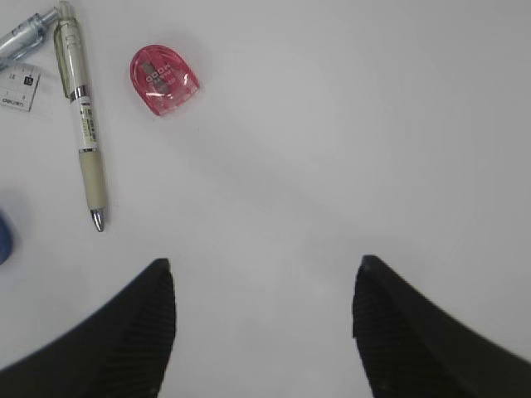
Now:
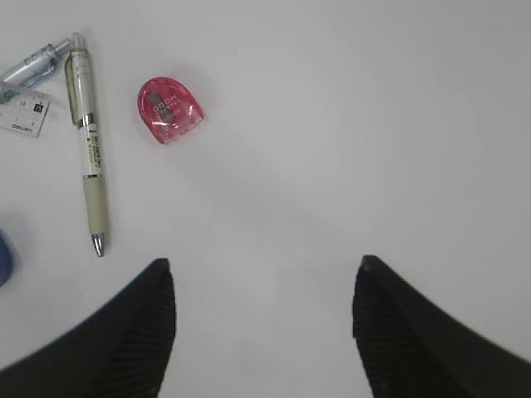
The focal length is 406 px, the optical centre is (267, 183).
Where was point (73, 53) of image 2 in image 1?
[61, 22]
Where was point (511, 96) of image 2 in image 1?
[517, 57]
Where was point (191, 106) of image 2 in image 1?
[186, 75]
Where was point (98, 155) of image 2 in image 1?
[92, 129]
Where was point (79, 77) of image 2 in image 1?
[69, 48]
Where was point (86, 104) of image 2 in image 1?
[78, 75]
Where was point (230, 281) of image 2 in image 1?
[232, 253]
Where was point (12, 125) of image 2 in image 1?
[3, 99]
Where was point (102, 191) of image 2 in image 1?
[99, 165]
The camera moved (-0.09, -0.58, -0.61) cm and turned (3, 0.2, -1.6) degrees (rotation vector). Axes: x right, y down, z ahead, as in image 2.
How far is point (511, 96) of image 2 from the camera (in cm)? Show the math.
Same point in image 1: (517, 57)
Lens distortion: small
Corrected for the turn = (517, 57) rotated by (-3, -0.2, 1.6) degrees = (515, 87)
Parallax in y = 87 - 96 = -9 px, too small to triangulate
Estimated depth ~ 32.8 cm
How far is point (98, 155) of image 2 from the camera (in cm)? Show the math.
Same point in image 1: (92, 129)
Lens distortion: small
Corrected for the turn = (92, 129) rotated by (-3, -0.2, 1.6) degrees = (93, 146)
Parallax in y = 146 - 155 = -9 px, too small to triangulate
Estimated depth ~ 27.5 cm
